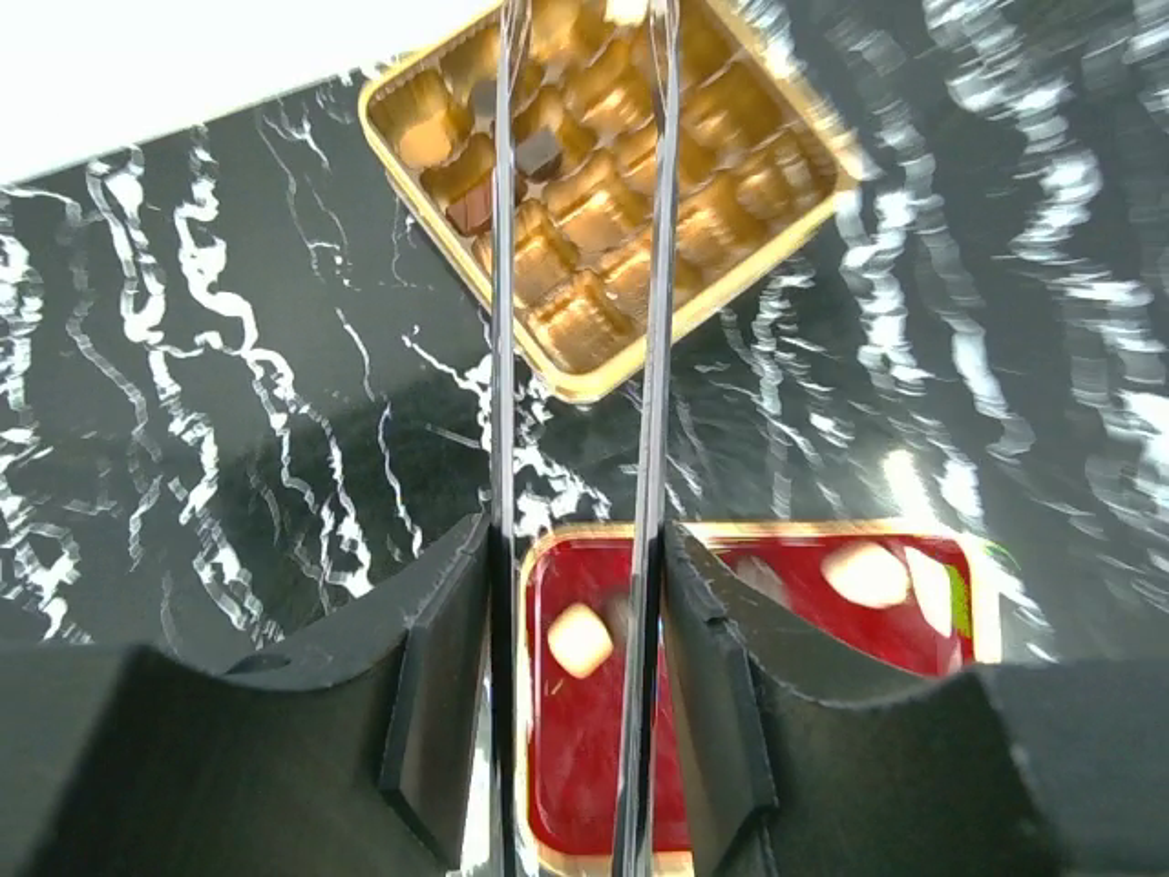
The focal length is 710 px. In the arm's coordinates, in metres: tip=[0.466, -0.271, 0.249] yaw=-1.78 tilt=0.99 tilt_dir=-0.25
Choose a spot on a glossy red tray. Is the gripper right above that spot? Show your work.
Glossy red tray: at (578, 567)
Going straight down, the gripper lands at: (559, 536)
Error right in the picture ≈ 0.009 m
Error up in the picture ≈ -0.015 m
Picture right, in the arm's axes = (cos(yaw), sin(yaw)) = (cos(-1.78), sin(-1.78)) = (-0.208, -0.978)
Picture up, in the arm's axes = (-sin(yaw), cos(yaw)) = (0.978, -0.208)
Move = error right · picture right + error up · picture up = 0.009 · (-0.208, -0.978) + (-0.015) · (0.978, -0.208) = (-0.017, -0.006) m
Goal = tip + move = (0.466, -0.271) + (-0.017, -0.006) = (0.449, -0.277) m
Length of the move = √((-0.017)² + (-0.006)²) = 0.018 m
Lined up (within 0.02 m)? 0.018 < 0.02, so yes
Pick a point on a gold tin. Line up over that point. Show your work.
Gold tin: at (764, 165)
Going straight down, the gripper lands at: (559, 536)
Error right in the picture ≈ 0.106 m
Error up in the picture ≈ 0.197 m
Picture right, in the arm's axes = (cos(yaw), sin(yaw)) = (cos(-1.78), sin(-1.78)) = (-0.208, -0.978)
Picture up, in the arm's axes = (-sin(yaw), cos(yaw)) = (0.978, -0.208)
Move = error right · picture right + error up · picture up = 0.106 · (-0.208, -0.978) + 0.197 · (0.978, -0.208) = (0.171, -0.145) m
Goal = tip + move = (0.466, -0.271) + (0.171, -0.145) = (0.637, -0.416) m
Length of the move = √(0.171² + (-0.145)²) = 0.224 m
Lined up already (within 0.02 m)? 0.224 ≥ 0.02, so no
